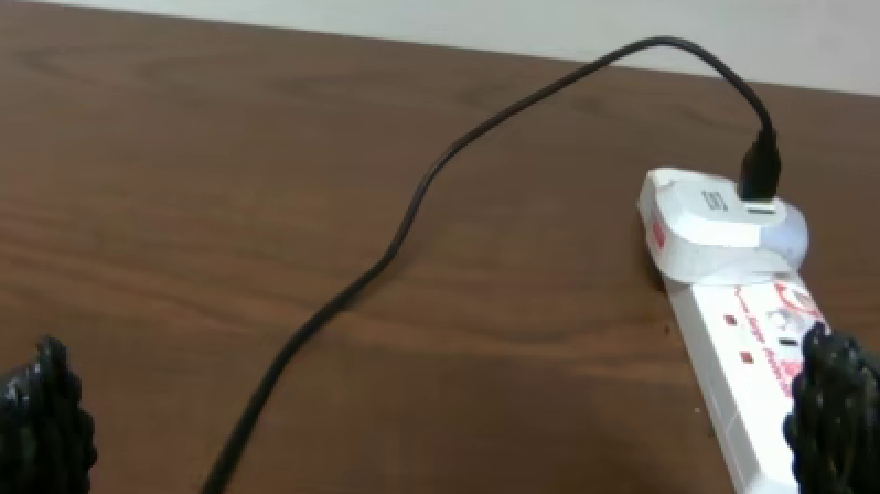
1. What left-right shift would put the TCP in line with the white adapter located at (726, 241)? Measure in millimeters. Number only. Use signs: + is right.
+134
2. Along the approach direction, how far must the gripper still advance to reach the white adapter located at (726, 241)? Measure in millimeters. Number only.
208
